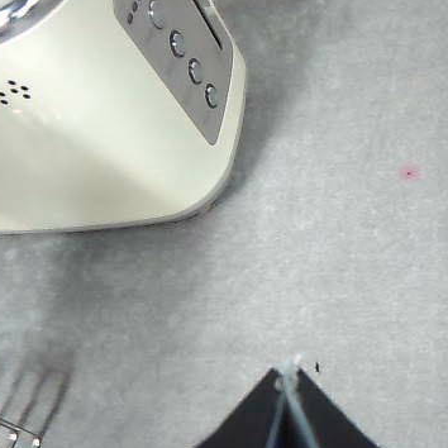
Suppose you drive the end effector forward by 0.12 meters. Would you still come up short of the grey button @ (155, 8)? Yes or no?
Yes

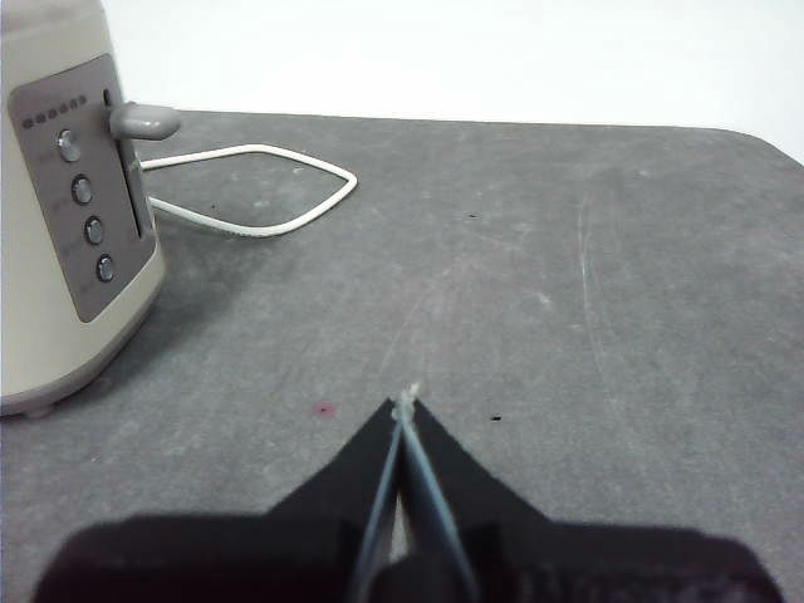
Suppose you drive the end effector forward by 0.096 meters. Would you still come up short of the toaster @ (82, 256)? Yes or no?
Yes

